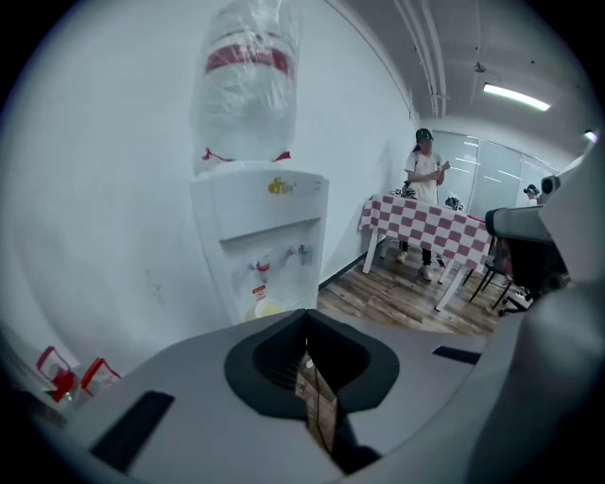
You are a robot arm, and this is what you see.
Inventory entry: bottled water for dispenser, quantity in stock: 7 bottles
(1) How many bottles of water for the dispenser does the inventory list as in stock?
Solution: The inventory lists 7 bottles in stock.
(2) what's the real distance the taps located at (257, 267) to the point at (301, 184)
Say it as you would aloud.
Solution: Eighteen centimetres.
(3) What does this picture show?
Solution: It shows a fisheye view of a room with a white water dispenser beside a wall and a person standing by a checkered table in the background.
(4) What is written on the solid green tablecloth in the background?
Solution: The tablecloth isn't solid green; it has a reddish and white checkered pattern.
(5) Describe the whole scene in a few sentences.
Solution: A white water dispenser with a large plastic-wrapped bottle on top stands against a white wall, seen through a wide fisheye lens. Further back, a person in a dark cap and light top stands behind a table with a checkered cloth, on a wood-look floor. Part of the gripper or robot fills the bottom of the view.
